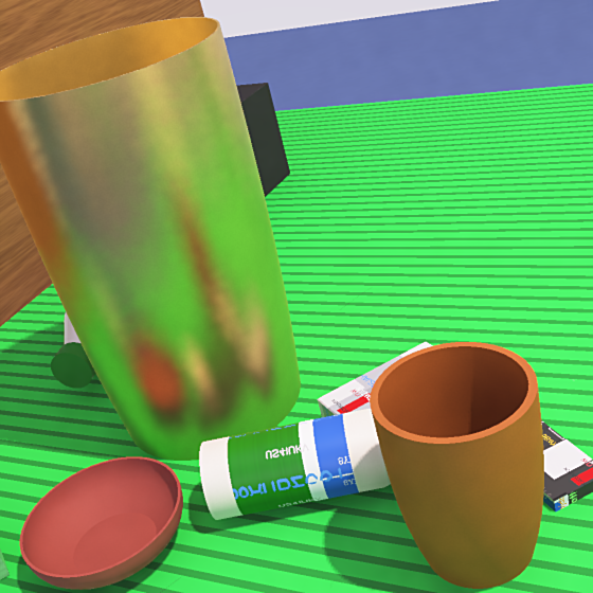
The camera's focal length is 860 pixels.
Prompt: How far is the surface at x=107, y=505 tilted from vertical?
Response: 60 degrees

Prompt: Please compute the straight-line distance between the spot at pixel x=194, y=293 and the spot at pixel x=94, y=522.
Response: 14.5 centimetres

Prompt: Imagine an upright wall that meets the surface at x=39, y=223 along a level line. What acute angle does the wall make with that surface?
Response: 1 degree

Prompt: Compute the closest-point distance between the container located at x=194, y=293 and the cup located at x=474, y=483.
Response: 11.7 centimetres

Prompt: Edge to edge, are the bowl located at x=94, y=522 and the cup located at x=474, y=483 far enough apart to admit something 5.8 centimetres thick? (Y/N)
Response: Y

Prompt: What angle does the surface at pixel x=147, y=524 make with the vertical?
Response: 89 degrees

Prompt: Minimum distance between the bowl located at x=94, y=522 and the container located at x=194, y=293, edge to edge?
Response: 2.3 centimetres

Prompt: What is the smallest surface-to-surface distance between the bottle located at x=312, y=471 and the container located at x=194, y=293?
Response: 2.4 centimetres

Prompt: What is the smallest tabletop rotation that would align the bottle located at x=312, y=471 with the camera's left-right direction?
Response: 2 degrees

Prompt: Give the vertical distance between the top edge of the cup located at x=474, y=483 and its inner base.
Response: 8.8 centimetres

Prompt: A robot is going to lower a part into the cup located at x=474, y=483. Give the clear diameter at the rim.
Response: 6.4 centimetres

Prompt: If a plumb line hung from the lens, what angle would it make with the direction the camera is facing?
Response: 62 degrees

